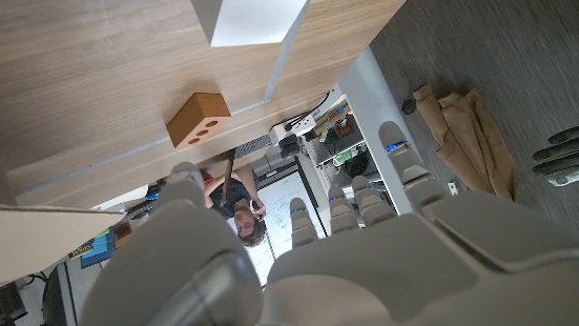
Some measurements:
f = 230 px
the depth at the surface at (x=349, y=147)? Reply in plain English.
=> Looks like 193.1 cm.
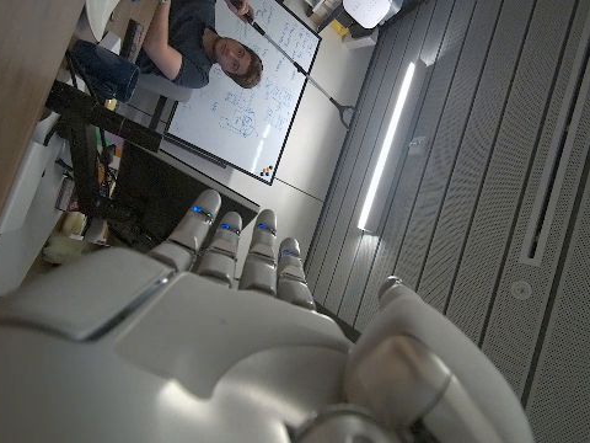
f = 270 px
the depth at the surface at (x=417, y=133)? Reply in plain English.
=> Looks like 188.7 cm.
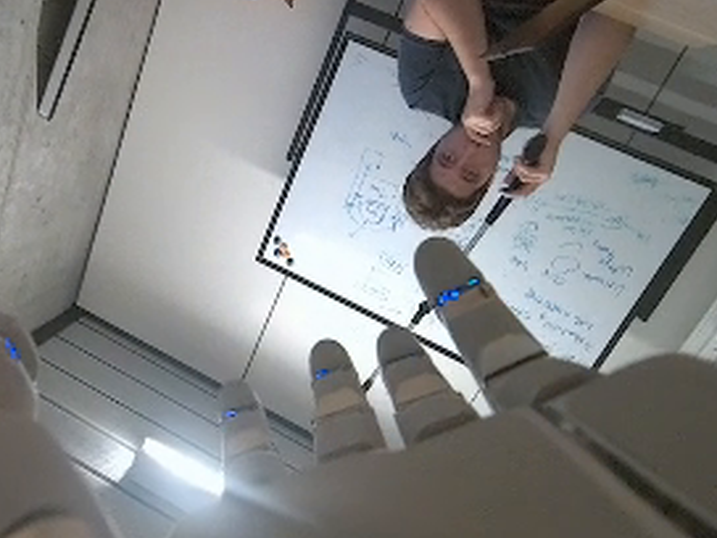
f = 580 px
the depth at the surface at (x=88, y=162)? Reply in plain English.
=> Looks like 217.7 cm.
